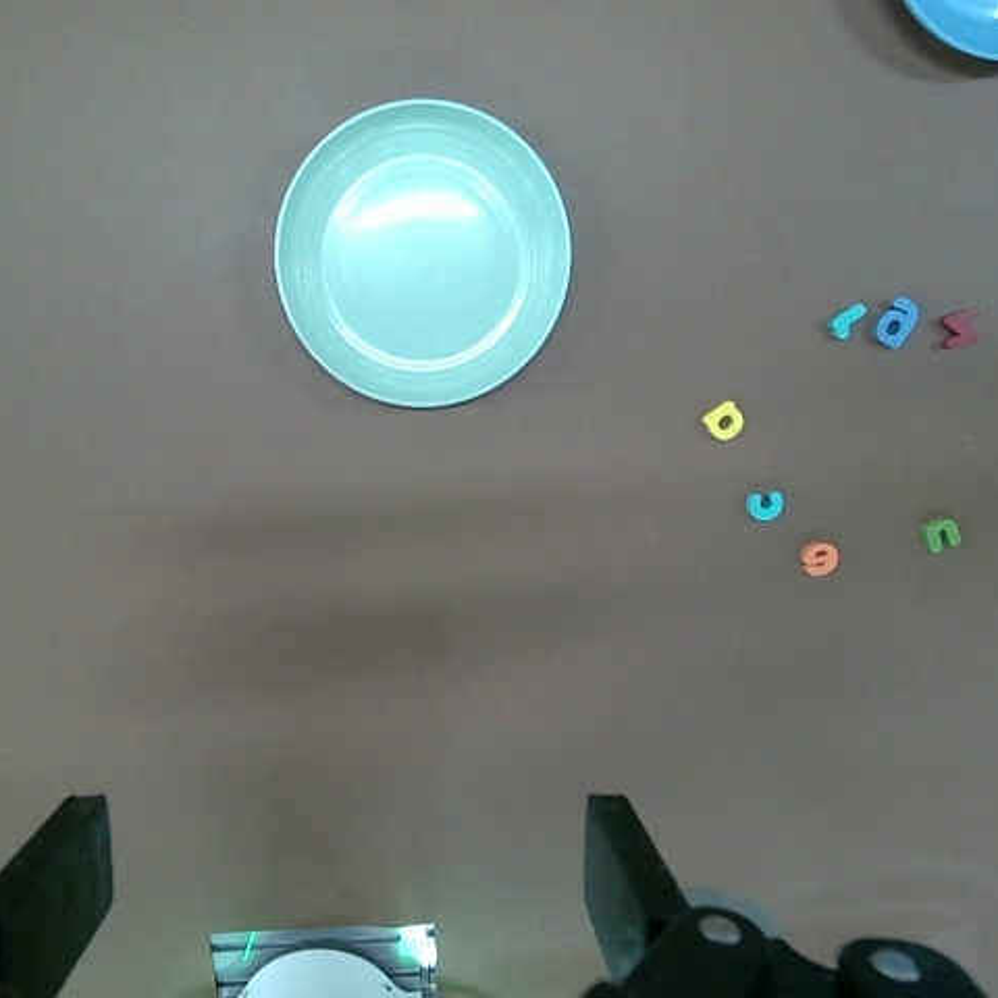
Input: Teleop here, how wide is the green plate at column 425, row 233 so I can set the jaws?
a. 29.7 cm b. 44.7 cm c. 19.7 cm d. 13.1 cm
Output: c
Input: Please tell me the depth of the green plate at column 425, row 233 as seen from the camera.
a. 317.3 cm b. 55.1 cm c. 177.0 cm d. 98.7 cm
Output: b
